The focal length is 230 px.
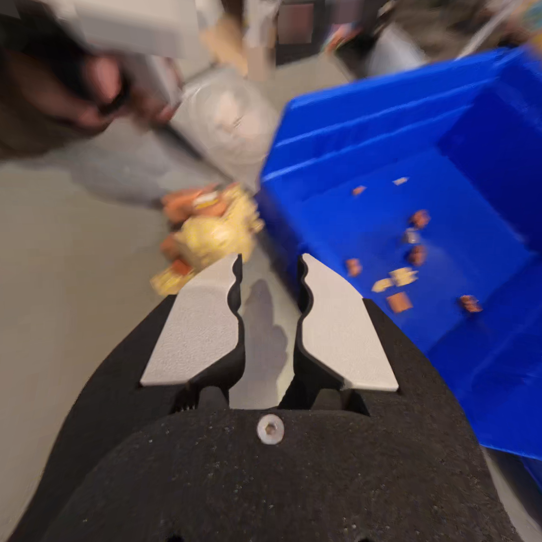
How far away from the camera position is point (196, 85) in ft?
0.89

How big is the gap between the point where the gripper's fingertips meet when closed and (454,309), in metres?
0.20

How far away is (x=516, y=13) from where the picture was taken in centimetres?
101.6

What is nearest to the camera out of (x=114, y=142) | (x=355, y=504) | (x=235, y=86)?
(x=355, y=504)

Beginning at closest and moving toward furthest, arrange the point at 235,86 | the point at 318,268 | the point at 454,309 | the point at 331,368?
the point at 331,368 < the point at 318,268 < the point at 454,309 < the point at 235,86

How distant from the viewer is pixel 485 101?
0.25 meters

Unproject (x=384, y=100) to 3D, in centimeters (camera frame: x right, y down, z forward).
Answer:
(8.7, -13.1, 17.5)

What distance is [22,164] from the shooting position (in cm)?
22.2

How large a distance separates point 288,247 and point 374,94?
0.13m

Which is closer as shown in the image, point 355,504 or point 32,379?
point 355,504

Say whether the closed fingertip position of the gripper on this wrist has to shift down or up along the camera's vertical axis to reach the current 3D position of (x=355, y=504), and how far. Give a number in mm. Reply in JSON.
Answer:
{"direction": "down", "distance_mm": 50}

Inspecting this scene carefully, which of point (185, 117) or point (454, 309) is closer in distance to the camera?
point (454, 309)

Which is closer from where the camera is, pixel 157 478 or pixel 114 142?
pixel 157 478

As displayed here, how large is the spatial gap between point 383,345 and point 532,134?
1.075ft

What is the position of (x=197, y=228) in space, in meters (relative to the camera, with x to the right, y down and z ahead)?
(-0.052, -0.030, 0.159)

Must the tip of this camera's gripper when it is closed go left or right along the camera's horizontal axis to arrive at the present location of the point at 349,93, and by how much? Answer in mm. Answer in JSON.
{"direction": "right", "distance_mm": 52}

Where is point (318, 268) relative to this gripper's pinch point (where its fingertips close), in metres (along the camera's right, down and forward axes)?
(0.024, 0.007, -0.032)

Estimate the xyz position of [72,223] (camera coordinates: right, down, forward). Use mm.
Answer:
(-185, -44, 213)

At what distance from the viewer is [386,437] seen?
4.9cm

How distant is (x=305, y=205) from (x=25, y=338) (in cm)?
26.4

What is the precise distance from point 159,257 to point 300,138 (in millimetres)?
161

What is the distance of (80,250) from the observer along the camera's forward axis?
0.21 meters

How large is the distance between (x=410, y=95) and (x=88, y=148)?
0.31 m

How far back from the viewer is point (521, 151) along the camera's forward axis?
0.808 feet

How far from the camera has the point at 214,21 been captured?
8.6 centimetres

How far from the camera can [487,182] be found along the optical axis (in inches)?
11.04

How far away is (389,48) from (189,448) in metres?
0.65
